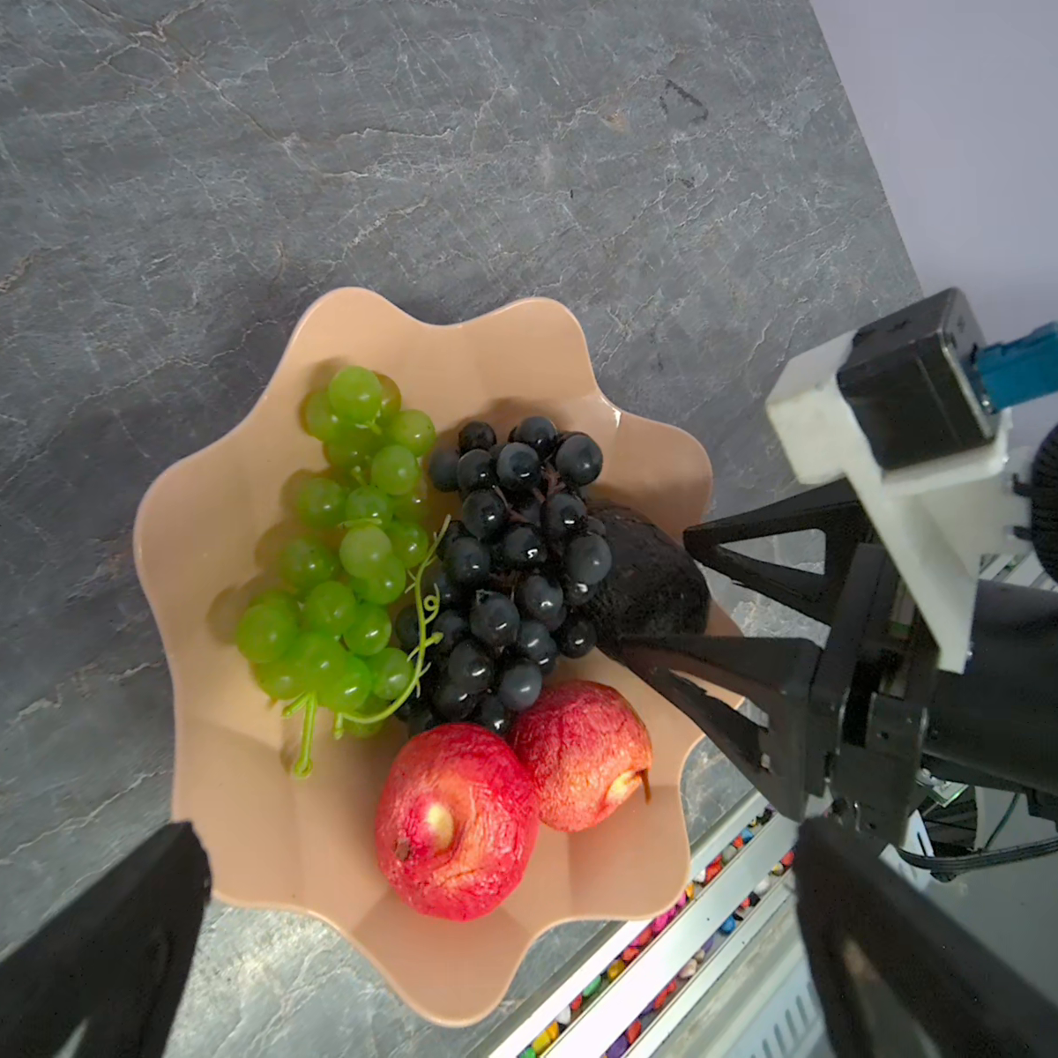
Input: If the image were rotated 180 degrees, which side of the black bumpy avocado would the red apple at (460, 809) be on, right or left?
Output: Right.
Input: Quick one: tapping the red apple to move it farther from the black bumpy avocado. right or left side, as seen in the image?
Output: Right.
